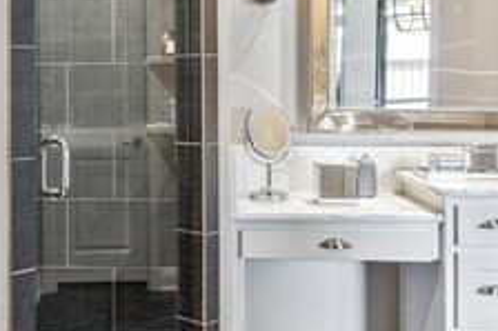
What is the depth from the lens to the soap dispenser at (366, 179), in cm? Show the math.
Edge pixels: (365, 153), (366, 199)
True size across the view ≈ 19.0 cm
Size in the image = √((366 - 365)² + (199 - 153)²) = 46 px
Focal length ≈ 740 px
Distance = focal length × true size / size in the image = 740 × 19.0 / 46 = 305.7 cm
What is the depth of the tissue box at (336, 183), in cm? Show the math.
Edge pixels: (315, 181), (357, 181)
True size across the view ≈ 16.9 cm
Size in the image = 357 - 315 = 42 px
Distance = focal length × true size / size in the image = 740 × 16.9 / 42 = 297.8 cm
